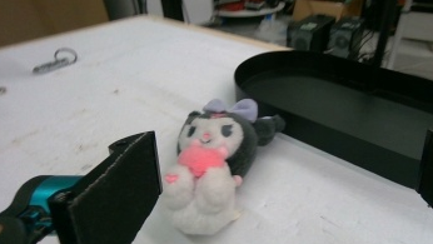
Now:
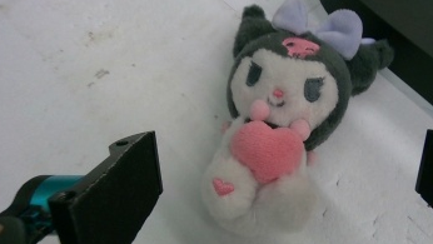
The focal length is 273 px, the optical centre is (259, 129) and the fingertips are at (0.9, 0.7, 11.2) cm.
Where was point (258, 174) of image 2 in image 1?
[194, 169]
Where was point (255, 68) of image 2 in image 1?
[192, 128]
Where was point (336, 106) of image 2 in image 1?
[243, 138]
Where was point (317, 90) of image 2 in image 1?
[229, 130]
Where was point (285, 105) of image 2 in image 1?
[211, 141]
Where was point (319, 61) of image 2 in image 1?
[229, 117]
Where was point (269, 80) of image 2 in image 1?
[200, 130]
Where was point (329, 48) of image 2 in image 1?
[237, 115]
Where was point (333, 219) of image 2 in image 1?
[265, 228]
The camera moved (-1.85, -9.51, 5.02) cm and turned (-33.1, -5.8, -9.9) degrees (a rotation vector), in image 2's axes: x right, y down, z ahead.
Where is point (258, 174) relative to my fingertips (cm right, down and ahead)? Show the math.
In image 1: (194, 169)
Lens distortion: small
Without the rotation = (194, 169) rotated by (33.1, 5.8, 9.9) degrees = (227, -6)
Parallax in y = -6 − 174 = -180 px
Pixels from centre = -6 − 129 = -135 px
Depth = (focal length × move down − pixels from centre × move ahead) / parallax = (273 × (-9.51) − (-135) × 5.02) / (-180) = (-2596.23 − (-677.7)) / (-180) = -1918.53 / (-180) = 10.7 cm
Right of the camera = (x − centre x) × depth / focal length = (258 − 259) × 10.7 / 273 = 0.0 cm
Down from the camera = (y − centre y) × depth / focal length = (174 − 129) × 10.7 / 273 = 1.8 cm
Offset = (right, down, depth) − fingertips = (0.0, 1.8, 10.7) − (0.9, 0.7, 11.2) = (-0.9, 1.1, -0.5) cm
Would the fingertips close on that exact spot? yes
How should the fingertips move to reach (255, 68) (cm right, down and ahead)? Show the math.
In image 1: (192, 128)
Lens distortion: small
Without the rotation = (192, 128) rotated by (33.1, 5.8, 9.9) degrees = (228, -60)
Parallax in y = -60 − 68 = -128 px
Pixels from centre = -60 − 129 = -189 px
Depth = (focal length × move down − pixels from centre × move ahead) / parallax = (273 × (-9.51) − (-189) × 5.02) / (-128) = (-2596.23 − (-948.78)) / (-128) = -1647.45 / (-128) = 12.9 cm
Right of the camera = (x − centre x) × depth / focal length = (255 − 259) × 12.9 / 273 = -0.2 cm
Down from the camera = (y − centre y) × depth / focal length = (68 − 129) × 12.9 / 273 = -2.9 cm
Offset = (right, down, depth) − fingertips = (-0.2, -2.9, 12.9) − (0.9, 0.7, 11.2) = (-1.1, -3.6, 1.7) cm
Would the fingertips close on that exact spot? no
